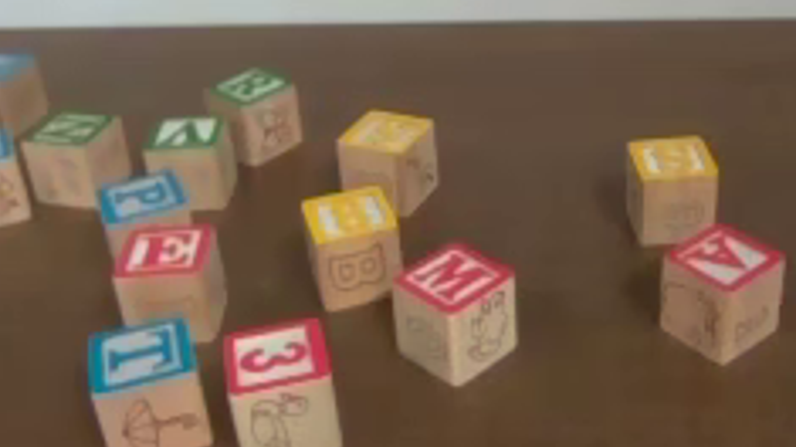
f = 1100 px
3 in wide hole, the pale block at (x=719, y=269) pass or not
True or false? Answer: true
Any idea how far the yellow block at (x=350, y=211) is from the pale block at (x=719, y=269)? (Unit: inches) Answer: I get 5.3 in.
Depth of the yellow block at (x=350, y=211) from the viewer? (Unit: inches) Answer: 15.8 in, roughly.
